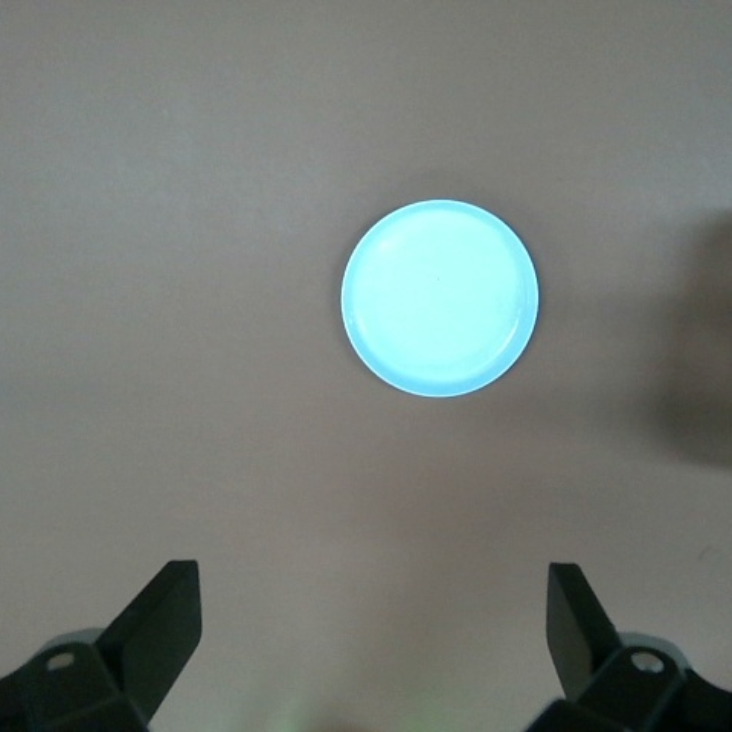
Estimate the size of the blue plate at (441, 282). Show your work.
True size ≈ 18.5 cm
Edge pixels: (439, 200), (439, 395)
Apparent size = 395 − 200 = 195 px
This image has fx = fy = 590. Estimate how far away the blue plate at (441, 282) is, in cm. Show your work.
Distance = focal length × true size ÷ apparent size = 590 × 18.5 ÷ 195 = 56.0 cm
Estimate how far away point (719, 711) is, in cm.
9.9
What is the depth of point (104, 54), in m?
0.53
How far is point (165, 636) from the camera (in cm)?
13.1
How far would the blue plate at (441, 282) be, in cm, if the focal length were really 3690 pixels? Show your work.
Distance = focal length × true size ÷ apparent size = 3690 × 18.5 ÷ 195 = 350.1 cm
